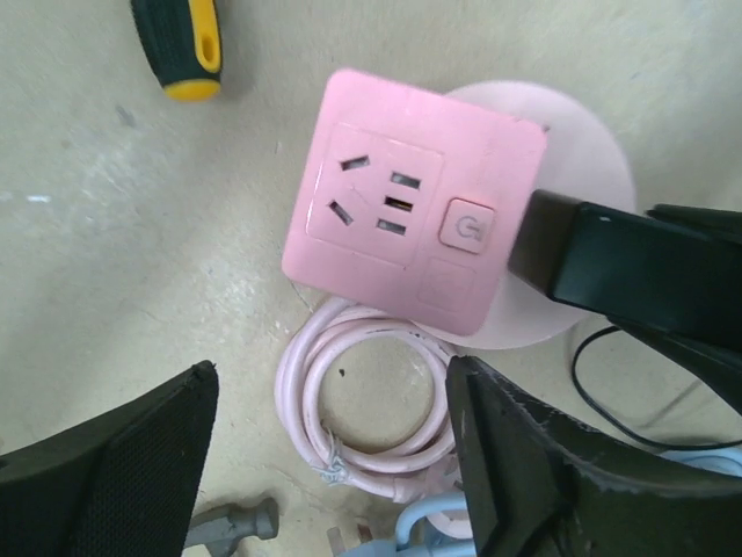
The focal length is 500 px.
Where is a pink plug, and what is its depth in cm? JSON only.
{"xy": [422, 163], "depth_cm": 13.0}
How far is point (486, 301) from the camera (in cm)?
13.6
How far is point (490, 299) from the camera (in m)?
0.136
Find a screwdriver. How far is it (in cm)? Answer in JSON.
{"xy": [176, 23], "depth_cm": 17.2}
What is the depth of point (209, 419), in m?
0.136
